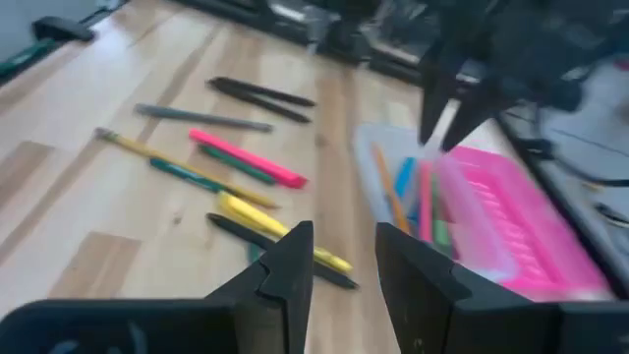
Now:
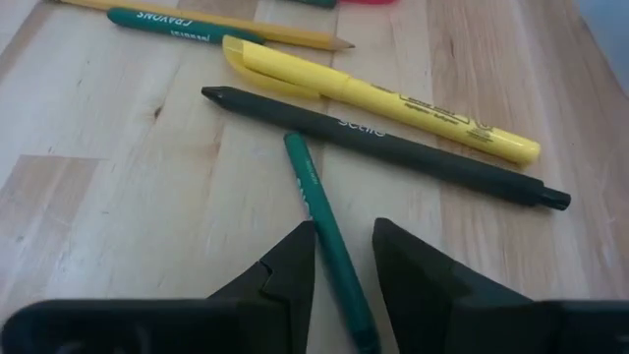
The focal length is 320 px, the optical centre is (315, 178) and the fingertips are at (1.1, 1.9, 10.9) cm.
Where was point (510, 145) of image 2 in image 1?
[341, 264]
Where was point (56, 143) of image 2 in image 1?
[114, 227]
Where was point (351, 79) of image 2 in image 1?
[280, 224]
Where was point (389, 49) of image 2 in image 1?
[295, 211]
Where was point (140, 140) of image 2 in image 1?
[166, 234]
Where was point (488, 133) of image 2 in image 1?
[334, 258]
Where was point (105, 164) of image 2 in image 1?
[146, 244]
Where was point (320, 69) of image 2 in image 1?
[266, 217]
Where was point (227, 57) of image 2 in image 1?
[220, 201]
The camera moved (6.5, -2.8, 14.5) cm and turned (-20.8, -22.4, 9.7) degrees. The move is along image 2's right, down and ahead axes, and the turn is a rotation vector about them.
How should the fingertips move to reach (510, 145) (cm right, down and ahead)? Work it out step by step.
Match in image 1: (341, 264)
Lens distortion: small
Corrected for the turn = (341, 264) rotated by (20.8, 22.4, -9.7) degrees = (482, 130)
Disparity in x = 482 - 510 = -28 px
Pixels from centre = 482 - 315 = 167 px
Depth = (focal length × move right - pixels from centre × move ahead) / disparity = (320 × 6.5 - 167 × 14.5) / (-28) = (2080 - 2421.5) / (-28) = -341.5 / (-28) = 12.2 cm
Right of the camera = (x - centre x) × depth / focal length = (510 - 315) × 12.2 / 320 = 7.4 cm
Down from the camera = (y - centre y) × depth / focal length = (145 - 178) × 12.2 / 320 = -1.3 cm
Offset = (right, down, depth) - fingertips = (7.4, -1.3, 12.2) - (1.1, 1.9, 10.9) = (6.3, -3.2, 1.3) cm
Would closing now pinch that exact spot? no
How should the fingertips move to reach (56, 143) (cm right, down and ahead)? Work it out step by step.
Match in image 1: (114, 227)
Lens distortion: small
Corrected for the turn = (114, 227) rotated by (20.8, 22.4, -9.7) degrees = (261, 129)
Disparity in x = 261 - 56 = 205 px
Pixels from centre = 261 - 315 = -54 px
Depth = (focal length × move right - pixels from centre × move ahead) / disparity = (320 × 6.5 - (-54) × 14.5) / 205 = (2080 - (-783)) / 205 = 2863 / 205 = 14.0 cm
Right of the camera ≈ -11.5 cm
Down from the camera ≈ -1.6 cm
Offset = (right, down, depth) - fingertips = (-11.5, -1.6, 14.0) - (1.1, 1.9, 10.9) = (-12.6, -3.5, 3.1) cm
Would closing now pinch that exact spot? no
